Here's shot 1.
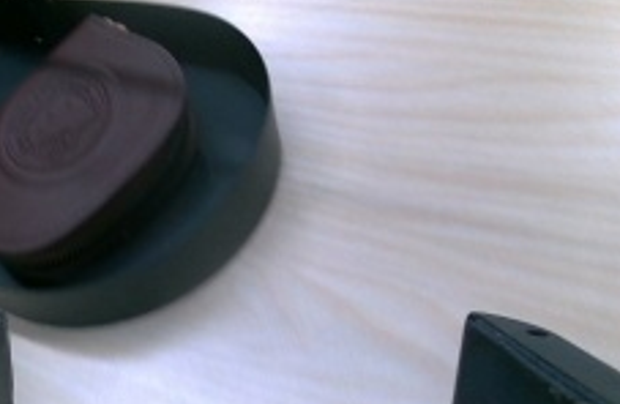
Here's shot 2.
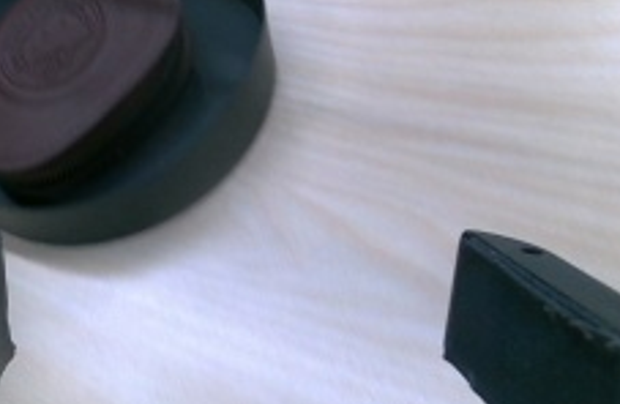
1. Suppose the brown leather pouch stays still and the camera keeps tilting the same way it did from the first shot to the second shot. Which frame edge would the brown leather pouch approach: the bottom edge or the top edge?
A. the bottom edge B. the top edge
B
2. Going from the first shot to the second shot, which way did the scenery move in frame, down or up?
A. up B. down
A
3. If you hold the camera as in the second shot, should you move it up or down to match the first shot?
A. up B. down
A
